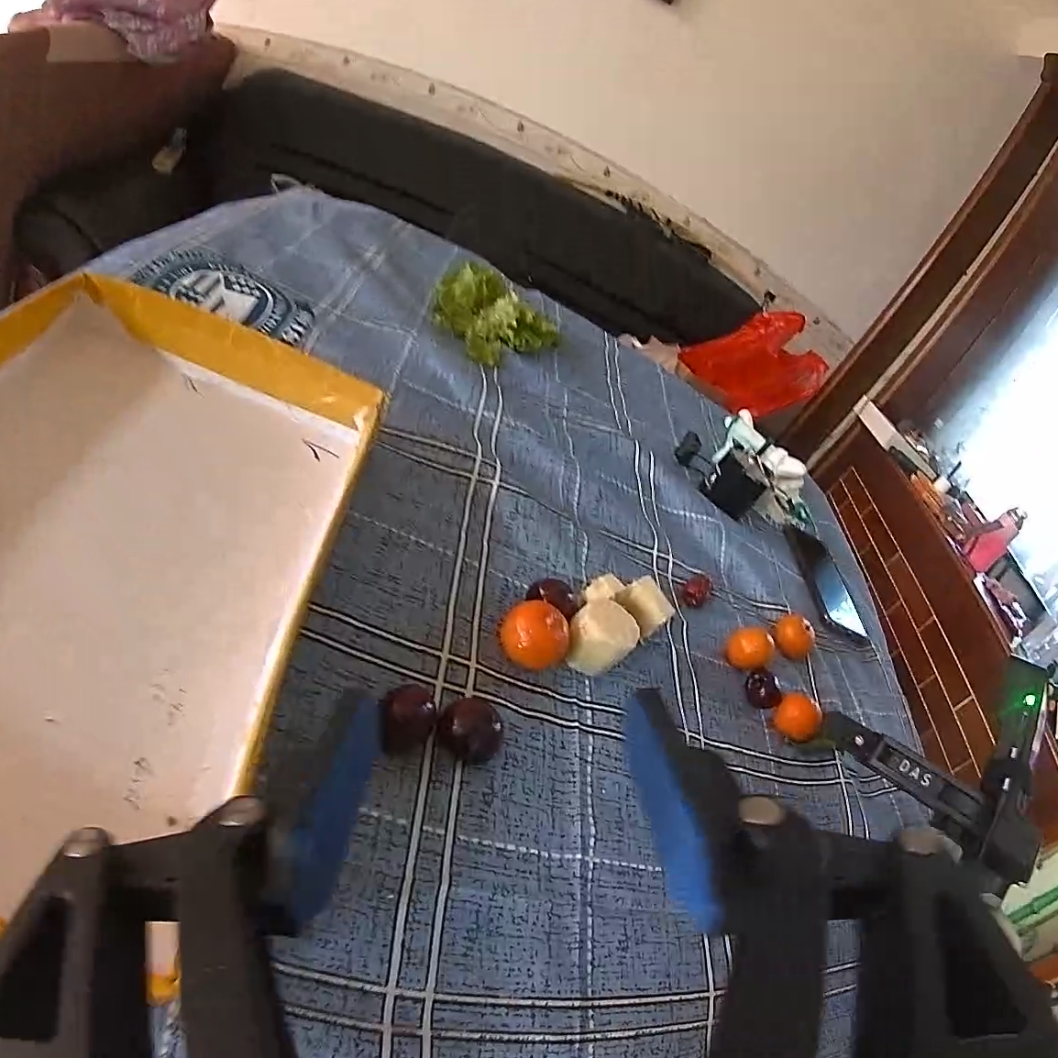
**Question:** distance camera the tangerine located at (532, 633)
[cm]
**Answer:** Depth: 27.6 cm.

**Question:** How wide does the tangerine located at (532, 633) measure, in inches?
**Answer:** That'd be about 1.4 in.

